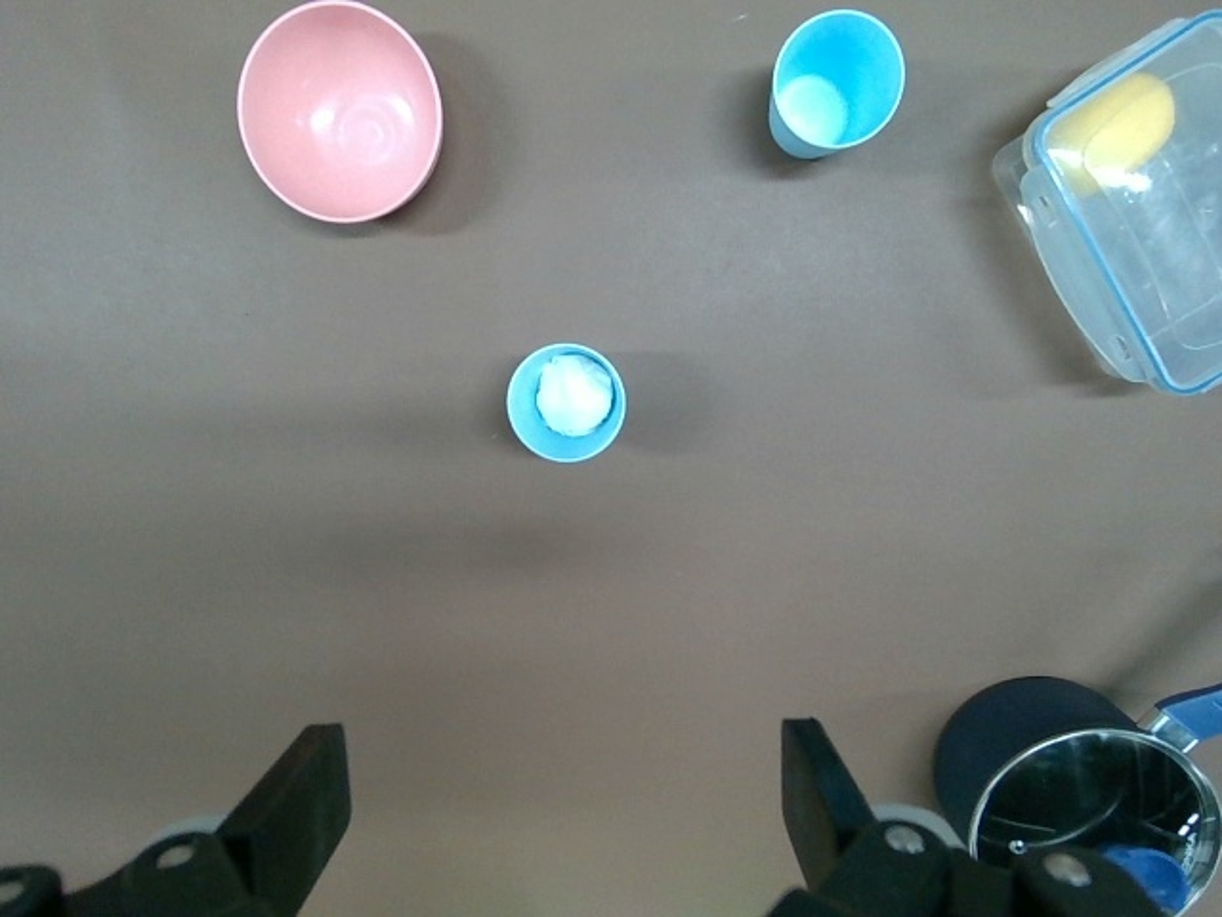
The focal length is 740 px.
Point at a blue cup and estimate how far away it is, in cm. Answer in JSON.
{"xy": [548, 444], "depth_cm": 54.0}
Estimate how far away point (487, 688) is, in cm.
60.4
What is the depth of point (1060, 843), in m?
0.564
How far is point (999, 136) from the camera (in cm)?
50.8
